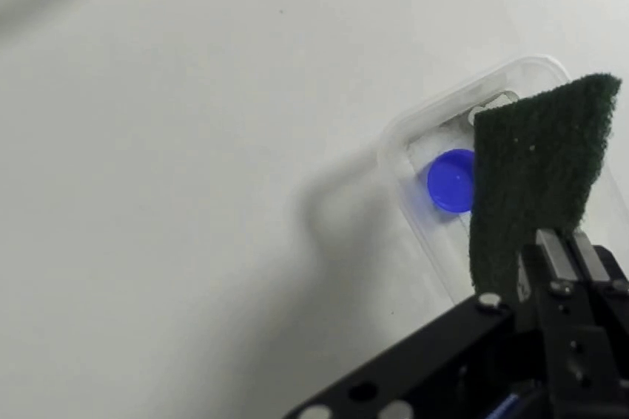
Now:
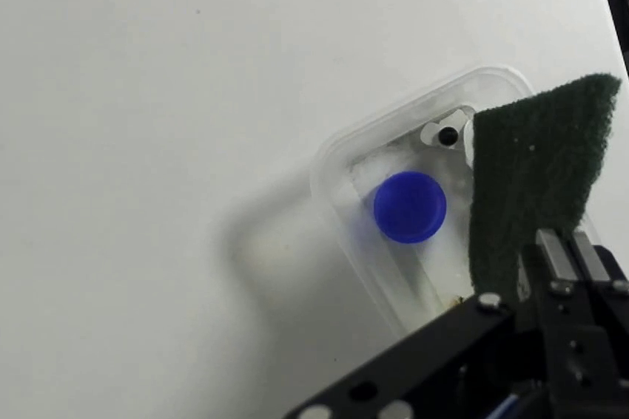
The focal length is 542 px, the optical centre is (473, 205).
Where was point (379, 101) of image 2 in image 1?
[434, 88]
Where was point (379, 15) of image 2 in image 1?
[434, 11]
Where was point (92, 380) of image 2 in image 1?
[193, 324]
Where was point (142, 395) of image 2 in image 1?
[233, 339]
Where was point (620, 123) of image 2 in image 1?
out of view
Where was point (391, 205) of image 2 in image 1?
[443, 180]
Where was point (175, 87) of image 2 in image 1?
[261, 77]
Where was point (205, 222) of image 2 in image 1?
[285, 193]
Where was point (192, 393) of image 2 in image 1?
[273, 339]
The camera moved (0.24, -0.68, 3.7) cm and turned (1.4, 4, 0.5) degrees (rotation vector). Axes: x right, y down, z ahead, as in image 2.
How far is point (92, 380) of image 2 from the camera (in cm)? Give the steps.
In image 1: (193, 324)
Lens distortion: small
Without the rotation = (193, 324) rotated by (-1.4, -4, -0.5) degrees = (143, 346)
Shift in x = 143 - 92 = 51 px
Pixels from centre = 143 - 473 = -330 px
Depth = (focal length * move right - pixels from centre * move ahead) / shift = (542 * 0.24 - (-330) * 3.7) / 51 = (130.08 - (-1221)) / 51 = 1351.08 / 51 = 26.5 cm
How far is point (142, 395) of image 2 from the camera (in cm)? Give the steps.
In image 1: (233, 339)
Lens distortion: small
Without the rotation = (233, 339) rotated by (-1.4, -4, -0.5) degrees = (186, 360)
Shift in x = 186 - 142 = 44 px
Pixels from centre = 186 - 473 = -287 px
Depth = (focal length * move right - pixels from centre * move ahead) / shift = (542 * 0.24 - (-287) * 3.7) / 44 = (130.08 - (-1061.9)) / 44 = 1191.98 / 44 = 27.1 cm
